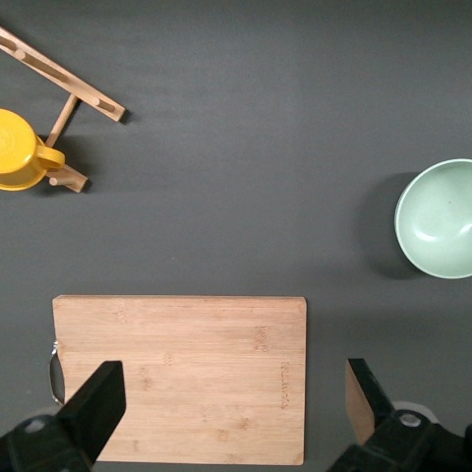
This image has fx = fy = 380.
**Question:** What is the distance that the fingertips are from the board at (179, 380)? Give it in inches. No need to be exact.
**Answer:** 15 in in a straight line.

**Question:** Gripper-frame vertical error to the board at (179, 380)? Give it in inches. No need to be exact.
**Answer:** Go 6 in down.

